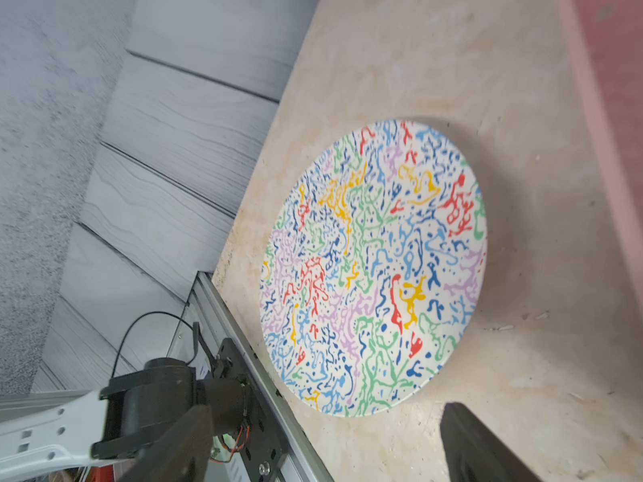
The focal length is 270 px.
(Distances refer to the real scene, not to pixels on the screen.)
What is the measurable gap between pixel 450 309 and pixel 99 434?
32.0cm

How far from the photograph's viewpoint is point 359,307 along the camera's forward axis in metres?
0.246

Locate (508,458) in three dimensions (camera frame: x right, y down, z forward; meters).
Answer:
(0.044, 0.048, 0.061)

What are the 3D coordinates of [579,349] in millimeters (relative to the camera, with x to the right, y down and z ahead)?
(147, 58, 150)

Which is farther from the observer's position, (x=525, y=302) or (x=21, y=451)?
(x=21, y=451)

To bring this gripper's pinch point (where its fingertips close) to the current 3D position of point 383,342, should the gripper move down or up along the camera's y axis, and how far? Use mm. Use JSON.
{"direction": "down", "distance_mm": 23}

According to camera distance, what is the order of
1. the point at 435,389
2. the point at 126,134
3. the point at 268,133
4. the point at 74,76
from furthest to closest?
the point at 268,133 → the point at 126,134 → the point at 74,76 → the point at 435,389

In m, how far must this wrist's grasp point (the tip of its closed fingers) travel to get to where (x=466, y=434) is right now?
0.045

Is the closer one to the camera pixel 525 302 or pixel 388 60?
pixel 525 302

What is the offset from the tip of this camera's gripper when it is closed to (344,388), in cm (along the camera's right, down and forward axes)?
(1.9, 6.1, 13.1)

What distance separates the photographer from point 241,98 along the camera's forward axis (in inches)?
19.26

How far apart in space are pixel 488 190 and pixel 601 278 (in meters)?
0.084

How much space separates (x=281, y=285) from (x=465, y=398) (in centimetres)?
21.2

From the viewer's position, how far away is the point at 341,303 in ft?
0.859

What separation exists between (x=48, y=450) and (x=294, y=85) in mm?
509

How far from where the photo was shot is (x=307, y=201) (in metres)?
0.330

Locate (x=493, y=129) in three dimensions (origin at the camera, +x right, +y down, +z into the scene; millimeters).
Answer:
(134, -80, 214)

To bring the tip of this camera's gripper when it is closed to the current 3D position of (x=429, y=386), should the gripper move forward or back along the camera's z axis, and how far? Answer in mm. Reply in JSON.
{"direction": "forward", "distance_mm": 109}

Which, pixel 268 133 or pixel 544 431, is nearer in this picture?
pixel 544 431

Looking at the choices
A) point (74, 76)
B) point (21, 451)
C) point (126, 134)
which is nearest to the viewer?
point (21, 451)

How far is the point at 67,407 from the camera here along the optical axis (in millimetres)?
245

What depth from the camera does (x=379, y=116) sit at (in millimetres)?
304

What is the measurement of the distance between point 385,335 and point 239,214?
1.206 ft

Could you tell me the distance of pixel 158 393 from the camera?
0.846 ft

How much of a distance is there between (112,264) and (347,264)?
1.475ft

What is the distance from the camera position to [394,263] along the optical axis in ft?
0.759

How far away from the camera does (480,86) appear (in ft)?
0.756
